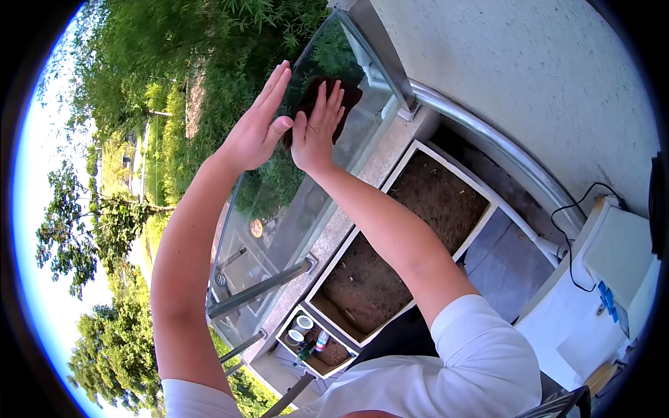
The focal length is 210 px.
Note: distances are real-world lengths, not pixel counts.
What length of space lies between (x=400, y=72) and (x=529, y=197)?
1.09 m

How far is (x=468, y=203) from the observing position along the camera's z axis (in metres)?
0.81

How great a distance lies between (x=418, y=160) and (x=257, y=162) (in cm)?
79.0

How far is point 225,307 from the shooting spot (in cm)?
57.0

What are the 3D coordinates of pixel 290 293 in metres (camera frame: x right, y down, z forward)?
(-0.289, 0.500, 1.138)

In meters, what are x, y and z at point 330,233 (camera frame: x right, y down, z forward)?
(-0.046, 0.122, 0.974)

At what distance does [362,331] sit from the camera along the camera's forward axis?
1.11 m

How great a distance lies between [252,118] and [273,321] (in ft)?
4.65

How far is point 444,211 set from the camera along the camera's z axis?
0.88m

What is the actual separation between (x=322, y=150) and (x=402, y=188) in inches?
26.26

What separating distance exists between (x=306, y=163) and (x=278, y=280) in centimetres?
64.4

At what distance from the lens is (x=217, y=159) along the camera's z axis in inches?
10.28

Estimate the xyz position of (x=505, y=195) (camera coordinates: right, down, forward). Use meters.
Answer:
(0.959, -0.068, 0.968)

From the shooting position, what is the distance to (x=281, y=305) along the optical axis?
1.19 metres

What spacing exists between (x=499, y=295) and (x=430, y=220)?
77.4 centimetres

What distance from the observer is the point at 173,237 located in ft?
0.70

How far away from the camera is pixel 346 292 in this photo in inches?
45.87

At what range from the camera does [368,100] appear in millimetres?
1359
